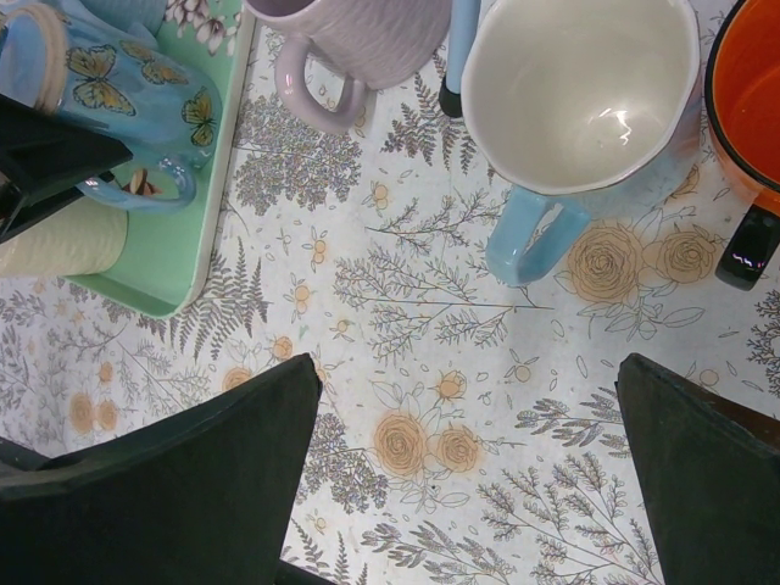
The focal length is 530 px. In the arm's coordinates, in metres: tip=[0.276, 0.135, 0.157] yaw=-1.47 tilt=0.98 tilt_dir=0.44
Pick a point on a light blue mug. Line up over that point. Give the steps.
Light blue mug: at (82, 73)
Going straight down, the gripper lands at: (595, 337)
Offset right in the image ≈ -0.286 m
Offset up in the image ≈ 0.162 m
Image right, in the arm's axes = (cos(yaw), sin(yaw)) = (cos(-1.47), sin(-1.47)) = (0.101, -0.995)
Image up, in the arm's axes = (-sin(yaw), cos(yaw)) = (0.995, 0.101)
Move = offset right × image right + offset up × image up = -0.286 × (0.101, -0.995) + 0.162 × (0.995, 0.101) = (0.132, 0.301) m
Goal = tip + move = (0.276, 0.135) + (0.132, 0.301) = (0.408, 0.436) m
Distance to move = √(0.132² + 0.301²) = 0.329 m
Lined up before moving (within 0.02 m)? 0.329 ≥ 0.02, so no
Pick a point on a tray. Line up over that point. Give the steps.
Tray: at (154, 280)
Going straight down, the gripper lands at: (595, 337)
Offset right in the image ≈ -0.371 m
Offset up in the image ≈ 0.042 m
Image right, in the arm's axes = (cos(yaw), sin(yaw)) = (cos(-1.47), sin(-1.47)) = (0.101, -0.995)
Image up, in the arm's axes = (-sin(yaw), cos(yaw)) = (0.995, 0.101)
Move = offset right × image right + offset up × image up = -0.371 × (0.101, -0.995) + 0.042 × (0.995, 0.101) = (0.004, 0.373) m
Goal = tip + move = (0.276, 0.135) + (0.004, 0.373) = (0.280, 0.508) m
Distance to move = √(0.004² + 0.373²) = 0.373 m
Lined up before moving (within 0.02 m)? 0.373 ≥ 0.02, so no
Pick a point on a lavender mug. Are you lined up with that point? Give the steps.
Lavender mug: at (372, 39)
Going straight down, the gripper lands at: (595, 337)
Offset right in the image ≈ -0.113 m
Offset up in the image ≈ 0.168 m
Image right, in the arm's axes = (cos(yaw), sin(yaw)) = (cos(-1.47), sin(-1.47)) = (0.101, -0.995)
Image up, in the arm's axes = (-sin(yaw), cos(yaw)) = (0.995, 0.101)
Move = offset right × image right + offset up × image up = -0.113 × (0.101, -0.995) + 0.168 × (0.995, 0.101) = (0.156, 0.129) m
Goal = tip + move = (0.276, 0.135) + (0.156, 0.129) = (0.432, 0.264) m
Distance to move = √(0.156² + 0.129²) = 0.202 m
Lined up (within 0.02 m)? 0.202 ≥ 0.02, so no
